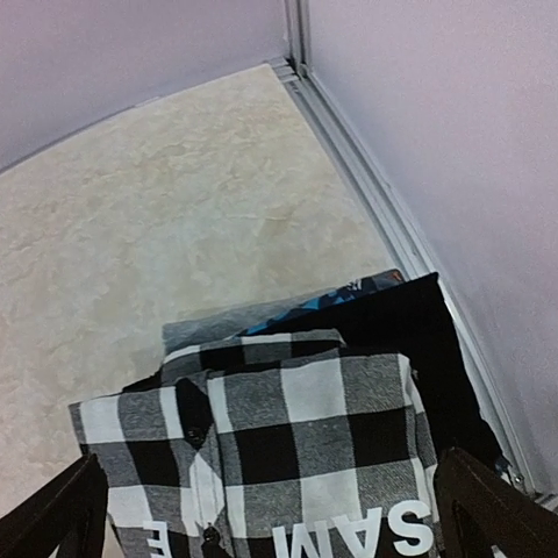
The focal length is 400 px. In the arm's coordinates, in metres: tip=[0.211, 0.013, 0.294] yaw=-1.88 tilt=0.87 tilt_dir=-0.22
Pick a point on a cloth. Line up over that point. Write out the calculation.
Cloth: at (292, 448)
Spot straight below the gripper: (298, 461)
Offset right in the image ~ -0.003 m
Offset up in the image ~ 0.009 m
Image right, in the arm's axes = (cos(yaw), sin(yaw)) = (cos(-1.88), sin(-1.88)) = (-0.304, -0.953)
Image up, in the arm's axes = (-sin(yaw), cos(yaw)) = (0.953, -0.304)
Move = offset right * image right + offset up * image up = -0.003 * (-0.304, -0.953) + 0.009 * (0.953, -0.304) = (0.009, 0.000) m
Target = tip + move = (0.211, 0.013) + (0.009, 0.000) = (0.220, 0.013) m
Length of the move = sqrt(0.009**2 + 0.000**2) = 0.009 m
Lined up before the move (within 0.02 m)? 0.009 < 0.02, so yes
